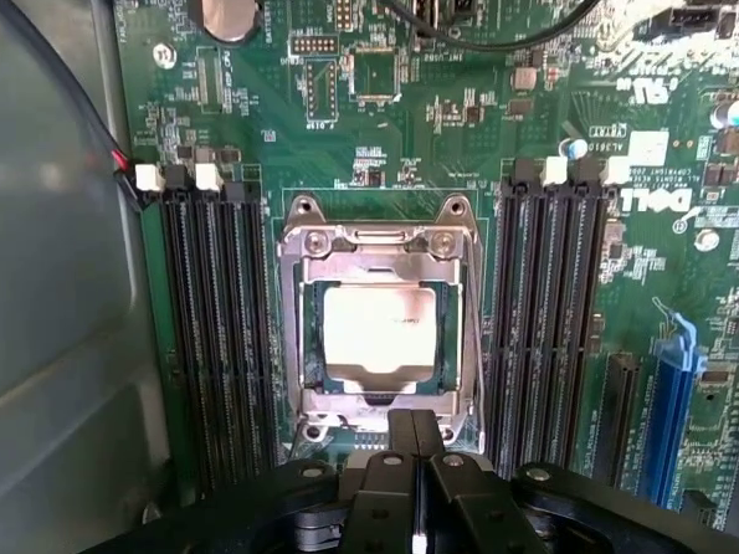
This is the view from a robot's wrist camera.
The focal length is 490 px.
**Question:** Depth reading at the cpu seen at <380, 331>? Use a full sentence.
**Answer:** The cpu seen at <380, 331> sits 18.5 centimeters from the camera.

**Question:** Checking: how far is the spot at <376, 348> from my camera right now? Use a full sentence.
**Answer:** The depth of the spot at <376, 348> is 18.7 centimeters.

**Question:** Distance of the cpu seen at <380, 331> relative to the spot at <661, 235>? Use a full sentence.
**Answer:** The estimated distance from the cpu seen at <380, 331> to the spot at <661, 235> is 11.0 centimeters.

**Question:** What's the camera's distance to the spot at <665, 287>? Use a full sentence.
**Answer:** Along the camera's viewing axis, the spot at <665, 287> is 18.4 centimeters out.

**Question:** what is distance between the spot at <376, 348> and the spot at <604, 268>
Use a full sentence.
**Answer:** The Euclidean distance from the spot at <376, 348> to the spot at <604, 268> measures 9.1 centimeters.

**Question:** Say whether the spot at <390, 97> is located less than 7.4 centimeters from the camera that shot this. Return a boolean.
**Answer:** False

